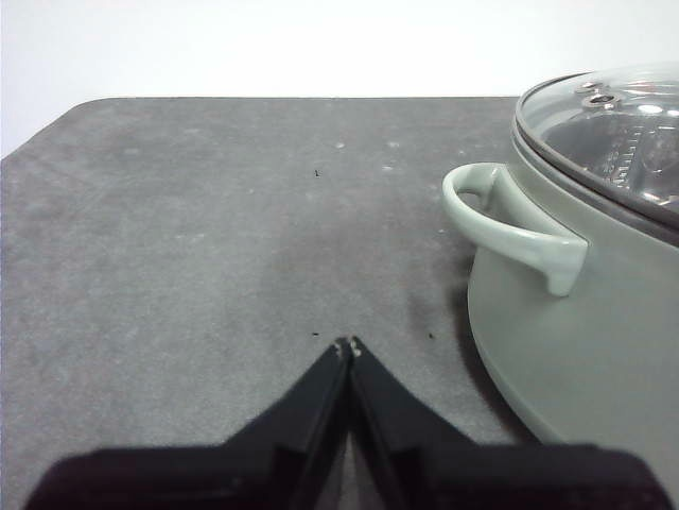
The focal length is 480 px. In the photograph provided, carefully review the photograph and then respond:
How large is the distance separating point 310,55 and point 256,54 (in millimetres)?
79

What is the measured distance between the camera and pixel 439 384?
27.6cm

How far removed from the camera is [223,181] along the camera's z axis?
49.2 cm

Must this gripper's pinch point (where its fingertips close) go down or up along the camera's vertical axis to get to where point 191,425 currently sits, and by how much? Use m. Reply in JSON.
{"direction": "down", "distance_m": 0.061}

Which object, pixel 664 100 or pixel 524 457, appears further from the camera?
pixel 664 100

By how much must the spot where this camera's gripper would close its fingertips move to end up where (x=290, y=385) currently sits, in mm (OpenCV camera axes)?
(-32, 47, 142)

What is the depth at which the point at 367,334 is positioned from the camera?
309mm

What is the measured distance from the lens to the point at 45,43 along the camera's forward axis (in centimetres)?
68.6

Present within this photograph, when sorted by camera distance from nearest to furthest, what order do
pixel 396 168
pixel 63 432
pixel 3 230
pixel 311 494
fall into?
1. pixel 311 494
2. pixel 63 432
3. pixel 3 230
4. pixel 396 168

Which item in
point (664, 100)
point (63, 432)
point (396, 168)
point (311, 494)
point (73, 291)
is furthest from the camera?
point (396, 168)

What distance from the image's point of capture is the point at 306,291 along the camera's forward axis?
0.344 meters

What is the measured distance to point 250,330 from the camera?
1.015ft

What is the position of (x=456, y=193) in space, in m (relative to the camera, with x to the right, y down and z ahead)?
(0.051, -0.029, 0.224)

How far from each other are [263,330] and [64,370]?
0.378 feet

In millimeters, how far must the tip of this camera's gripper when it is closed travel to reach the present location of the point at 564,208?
116

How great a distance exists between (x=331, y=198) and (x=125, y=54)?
45.4cm

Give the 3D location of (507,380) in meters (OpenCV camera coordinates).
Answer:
(0.082, 0.064, 0.247)

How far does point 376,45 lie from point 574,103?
50.3cm

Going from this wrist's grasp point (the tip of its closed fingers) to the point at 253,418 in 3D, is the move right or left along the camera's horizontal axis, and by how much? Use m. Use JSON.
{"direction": "left", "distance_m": 0.050}

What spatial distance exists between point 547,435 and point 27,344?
0.299 metres

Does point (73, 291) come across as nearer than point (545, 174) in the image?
No

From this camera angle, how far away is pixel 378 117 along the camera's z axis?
0.663m

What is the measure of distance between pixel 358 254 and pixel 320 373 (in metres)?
0.279

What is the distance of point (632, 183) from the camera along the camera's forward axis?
0.973 ft

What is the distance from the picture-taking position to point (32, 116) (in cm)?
74.0

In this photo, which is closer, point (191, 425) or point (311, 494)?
point (311, 494)

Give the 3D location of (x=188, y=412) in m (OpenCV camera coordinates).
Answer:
(-0.085, 0.084, 0.258)
